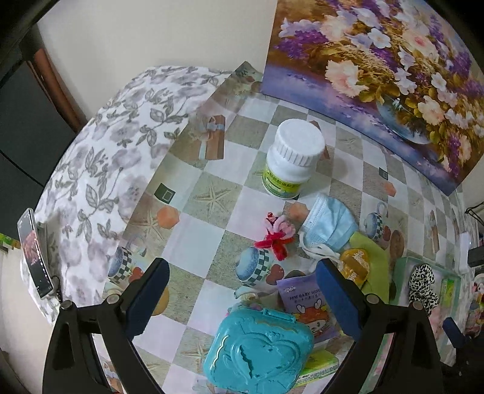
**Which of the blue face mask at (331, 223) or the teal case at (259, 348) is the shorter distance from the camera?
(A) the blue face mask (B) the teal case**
B

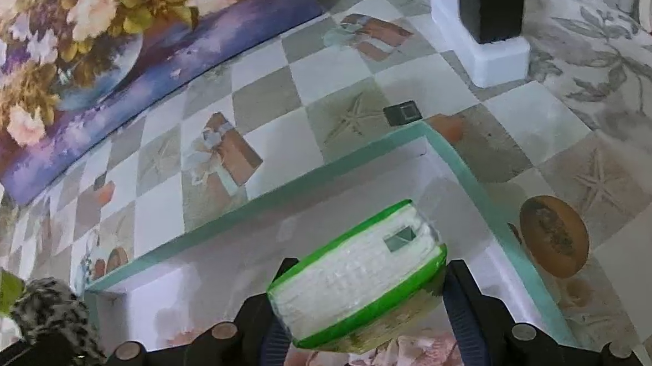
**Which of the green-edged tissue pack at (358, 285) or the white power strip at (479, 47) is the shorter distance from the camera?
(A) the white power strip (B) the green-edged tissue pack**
B

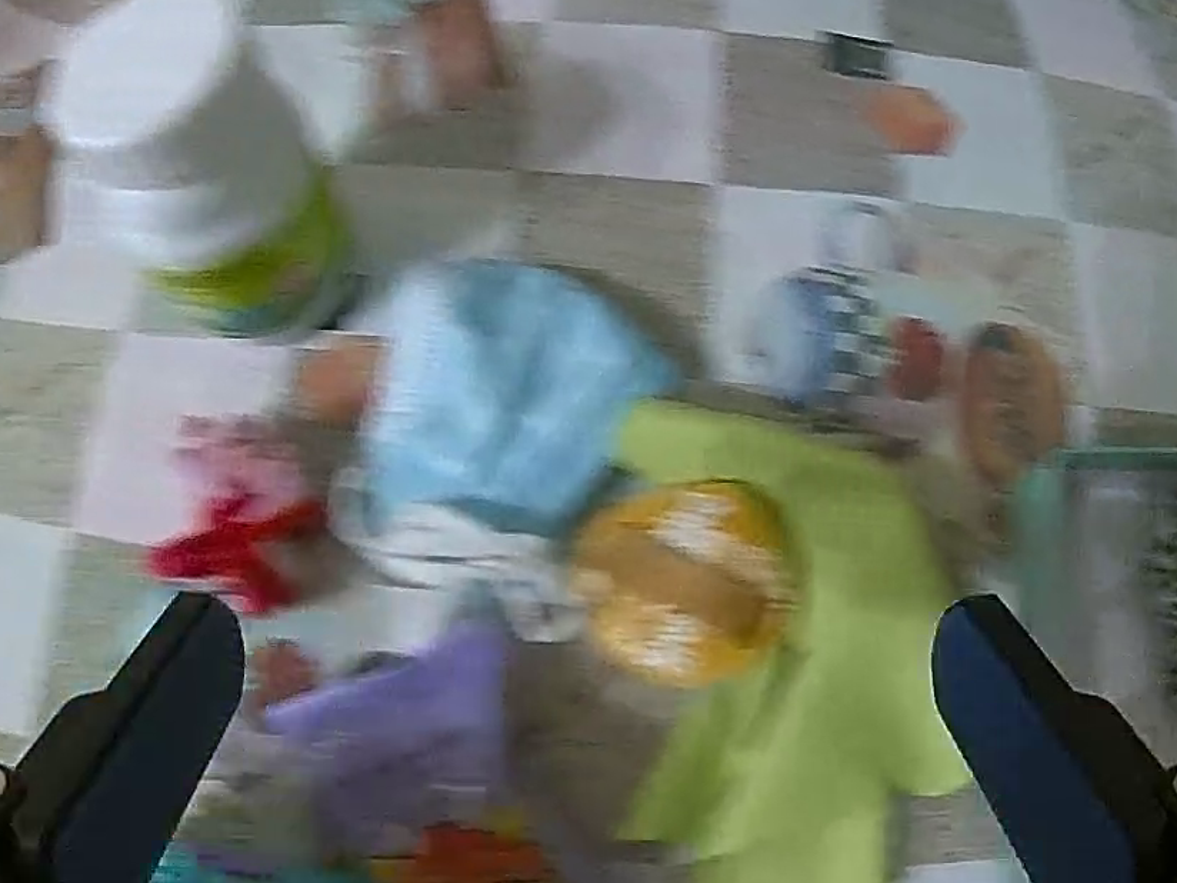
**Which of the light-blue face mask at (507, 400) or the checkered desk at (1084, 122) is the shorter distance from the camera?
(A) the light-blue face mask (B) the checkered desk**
A

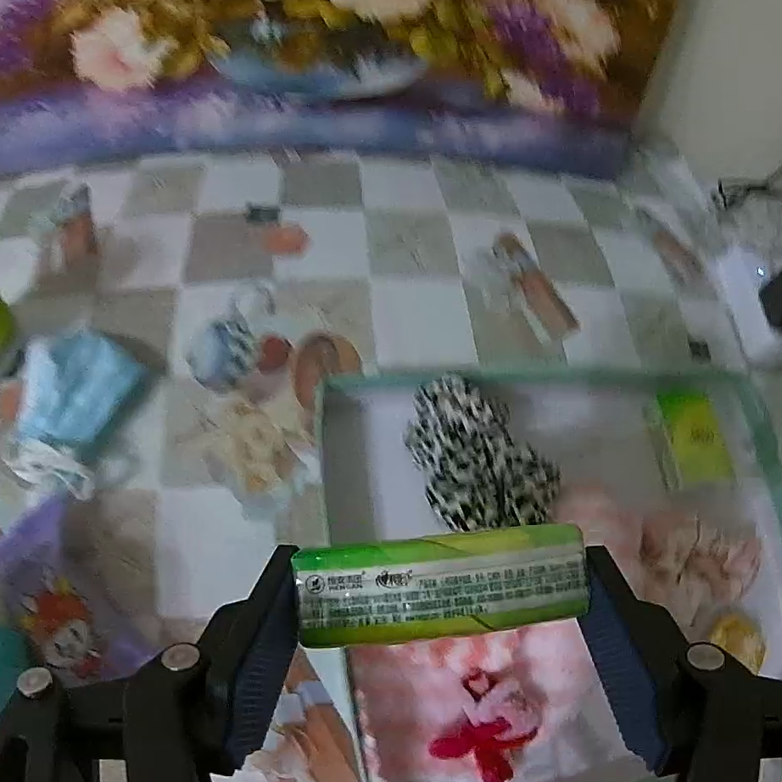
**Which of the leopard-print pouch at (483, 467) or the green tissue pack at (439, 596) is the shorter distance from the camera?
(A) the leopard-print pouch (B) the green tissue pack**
B

